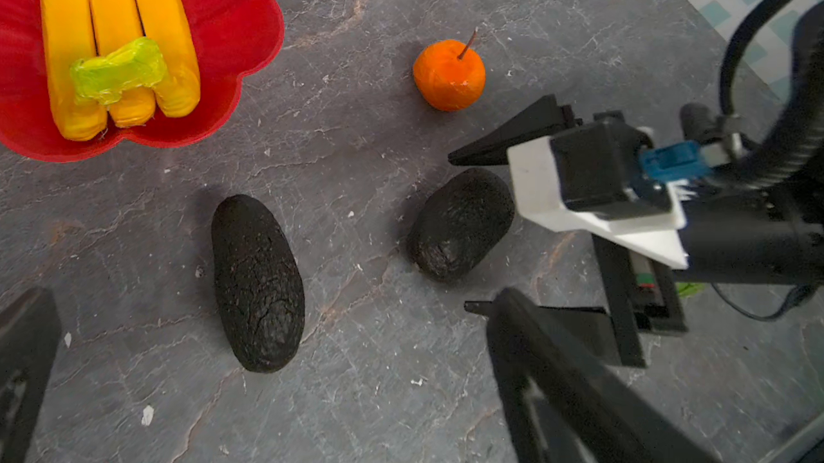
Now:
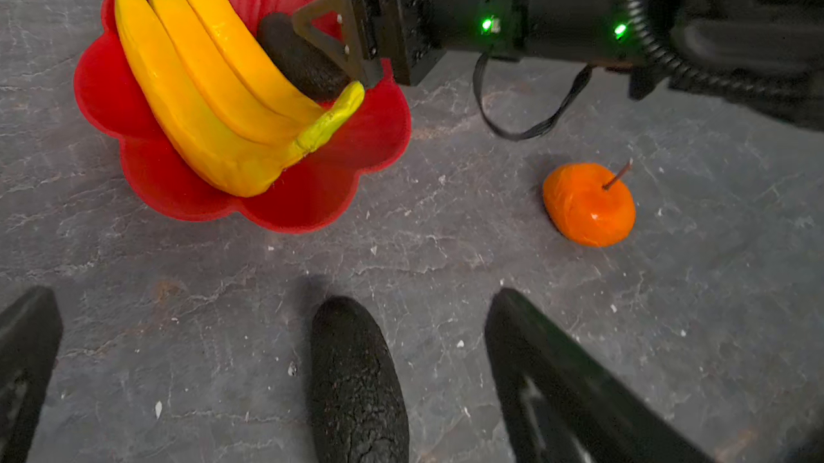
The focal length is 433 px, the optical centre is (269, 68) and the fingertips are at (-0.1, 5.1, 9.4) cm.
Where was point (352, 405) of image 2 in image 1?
[248, 280]
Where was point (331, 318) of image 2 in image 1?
[225, 214]
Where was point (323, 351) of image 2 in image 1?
[220, 244]
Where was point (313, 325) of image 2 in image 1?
[212, 227]
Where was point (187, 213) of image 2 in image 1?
[73, 153]
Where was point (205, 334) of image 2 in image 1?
[108, 262]
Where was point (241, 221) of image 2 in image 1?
[132, 150]
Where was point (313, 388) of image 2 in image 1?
[216, 279]
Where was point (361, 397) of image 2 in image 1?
[256, 272]
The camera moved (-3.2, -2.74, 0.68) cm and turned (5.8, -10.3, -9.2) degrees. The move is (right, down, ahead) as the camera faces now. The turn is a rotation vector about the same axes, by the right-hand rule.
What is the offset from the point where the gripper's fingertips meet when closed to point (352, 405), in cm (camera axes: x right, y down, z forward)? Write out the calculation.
Match in image 1: (248, 280)
Lens distortion: small, but non-square pixels can throw off triangulation
Estimated depth ≈ 22.3 cm
Right of the camera ≈ 4.3 cm
Down from the camera ≈ 16.3 cm
From the fingertips = (right, down, depth) - fingertips = (4.3, 16.3, 22.3) - (-0.1, 5.1, 9.4) = (4.4, 11.2, 12.9) cm
Would closing now pinch that exact spot? no
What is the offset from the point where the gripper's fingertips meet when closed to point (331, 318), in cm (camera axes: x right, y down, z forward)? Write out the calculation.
Match in image 1: (225, 214)
Lens distortion: small, but non-square pixels can throw off triangulation
Estimated depth ≈ 25.5 cm
Right of the camera ≈ 3.7 cm
Down from the camera ≈ 13.8 cm
From the fingertips = (right, down, depth) - fingertips = (3.7, 13.8, 25.5) - (-0.1, 5.1, 9.4) = (3.8, 8.7, 16.1) cm
Would closing now pinch that exact spot? no
